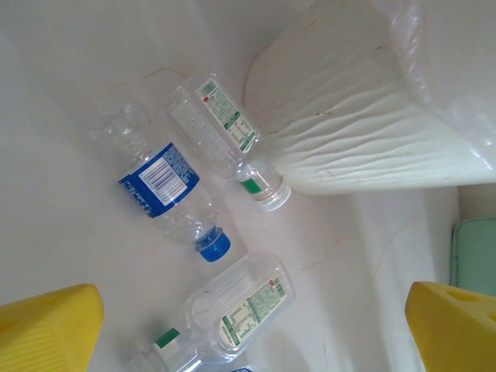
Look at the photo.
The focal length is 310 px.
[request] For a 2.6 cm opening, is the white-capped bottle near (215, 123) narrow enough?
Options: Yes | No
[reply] No
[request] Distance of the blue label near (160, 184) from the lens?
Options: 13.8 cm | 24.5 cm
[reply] 24.5 cm
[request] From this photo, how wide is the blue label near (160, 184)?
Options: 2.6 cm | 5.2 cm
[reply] 5.2 cm
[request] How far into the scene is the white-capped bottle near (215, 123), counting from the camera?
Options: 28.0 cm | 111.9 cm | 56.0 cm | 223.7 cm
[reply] 28.0 cm
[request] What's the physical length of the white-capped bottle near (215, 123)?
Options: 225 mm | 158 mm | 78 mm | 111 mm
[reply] 158 mm
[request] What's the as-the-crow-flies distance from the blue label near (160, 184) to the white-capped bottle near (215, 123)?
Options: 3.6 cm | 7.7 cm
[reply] 7.7 cm
